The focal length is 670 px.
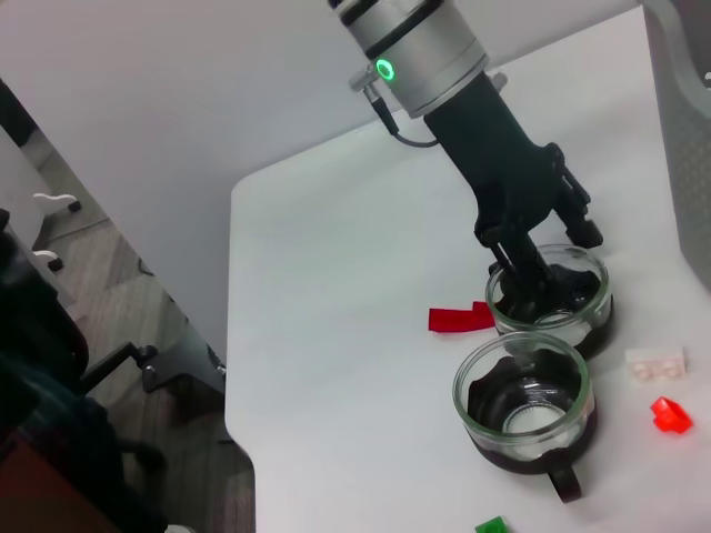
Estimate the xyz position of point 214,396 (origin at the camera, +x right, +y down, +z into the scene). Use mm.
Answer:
(-382, 330, 1750)

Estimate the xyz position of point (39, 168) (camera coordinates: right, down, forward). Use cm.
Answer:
(-166.5, -52.5, 350.4)

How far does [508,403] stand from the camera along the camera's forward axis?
417 mm

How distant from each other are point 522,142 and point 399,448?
0.684 feet

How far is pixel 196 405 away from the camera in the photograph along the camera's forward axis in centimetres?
175.7

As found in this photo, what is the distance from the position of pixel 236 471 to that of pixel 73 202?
6.782ft

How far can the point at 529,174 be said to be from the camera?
41.3 centimetres

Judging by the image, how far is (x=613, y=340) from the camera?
0.43 metres

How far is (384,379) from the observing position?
487 millimetres

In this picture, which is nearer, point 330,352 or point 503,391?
point 503,391

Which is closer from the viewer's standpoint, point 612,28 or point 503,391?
point 503,391

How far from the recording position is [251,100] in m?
0.76

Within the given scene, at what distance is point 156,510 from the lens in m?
1.42

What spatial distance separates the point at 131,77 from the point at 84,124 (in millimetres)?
79

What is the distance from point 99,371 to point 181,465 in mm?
431

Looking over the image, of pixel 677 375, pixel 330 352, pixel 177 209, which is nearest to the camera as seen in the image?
pixel 677 375

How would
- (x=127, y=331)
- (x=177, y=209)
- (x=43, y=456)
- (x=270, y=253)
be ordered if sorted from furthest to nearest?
(x=127, y=331)
(x=43, y=456)
(x=177, y=209)
(x=270, y=253)

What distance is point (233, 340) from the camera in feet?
1.94

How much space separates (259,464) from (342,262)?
0.674ft

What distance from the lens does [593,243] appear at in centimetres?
47.1

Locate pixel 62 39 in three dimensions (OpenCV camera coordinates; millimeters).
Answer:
(-304, -235, 690)

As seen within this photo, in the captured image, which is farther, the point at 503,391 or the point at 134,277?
the point at 134,277

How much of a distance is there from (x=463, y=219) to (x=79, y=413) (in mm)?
959
